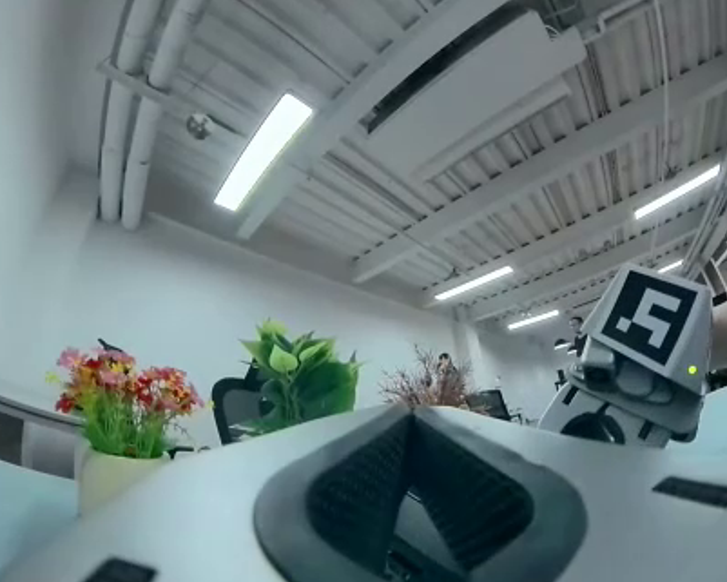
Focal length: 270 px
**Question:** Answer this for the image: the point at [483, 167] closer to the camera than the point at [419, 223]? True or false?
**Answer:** True.

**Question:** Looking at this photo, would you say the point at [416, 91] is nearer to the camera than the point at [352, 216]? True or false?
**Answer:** True.

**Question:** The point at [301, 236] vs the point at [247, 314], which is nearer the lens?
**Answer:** point at [247, 314]

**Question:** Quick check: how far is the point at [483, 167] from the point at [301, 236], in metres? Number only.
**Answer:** 2.84

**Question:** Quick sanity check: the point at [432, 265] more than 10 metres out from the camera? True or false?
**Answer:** False.

